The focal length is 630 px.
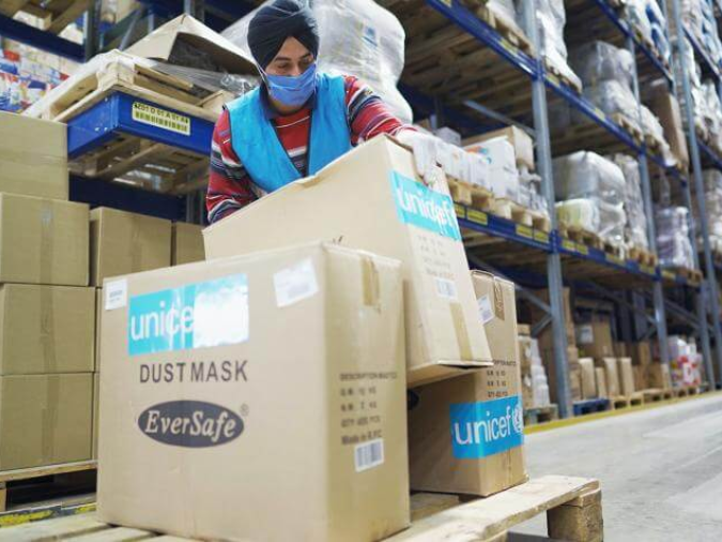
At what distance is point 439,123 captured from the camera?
673 cm

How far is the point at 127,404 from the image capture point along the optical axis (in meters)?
1.36

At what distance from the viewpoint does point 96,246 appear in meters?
2.57

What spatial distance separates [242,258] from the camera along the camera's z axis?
4.00 ft

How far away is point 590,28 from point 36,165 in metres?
7.23

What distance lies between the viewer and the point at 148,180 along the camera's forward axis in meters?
3.79

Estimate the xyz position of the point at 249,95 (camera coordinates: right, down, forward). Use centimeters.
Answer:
(-36, -57, 202)

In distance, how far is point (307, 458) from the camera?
1.08 m

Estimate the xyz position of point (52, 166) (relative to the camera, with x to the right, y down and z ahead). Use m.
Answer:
(-1.29, -0.44, 2.59)

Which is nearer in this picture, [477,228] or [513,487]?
[513,487]

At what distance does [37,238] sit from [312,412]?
182cm

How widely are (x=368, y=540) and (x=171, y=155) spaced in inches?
101

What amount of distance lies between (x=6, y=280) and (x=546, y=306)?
4.74 m

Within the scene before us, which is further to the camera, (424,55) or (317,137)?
(424,55)

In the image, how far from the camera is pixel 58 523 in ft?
4.62

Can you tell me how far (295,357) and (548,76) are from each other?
5580 millimetres

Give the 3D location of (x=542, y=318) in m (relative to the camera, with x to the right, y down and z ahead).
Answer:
(1.76, 0.46, 6.11)

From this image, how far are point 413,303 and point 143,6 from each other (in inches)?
137

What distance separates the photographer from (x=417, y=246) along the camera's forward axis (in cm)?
143

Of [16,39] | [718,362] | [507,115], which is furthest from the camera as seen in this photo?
[718,362]

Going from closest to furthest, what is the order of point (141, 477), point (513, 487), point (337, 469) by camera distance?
point (337, 469)
point (141, 477)
point (513, 487)

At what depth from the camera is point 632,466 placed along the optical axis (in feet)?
10.9
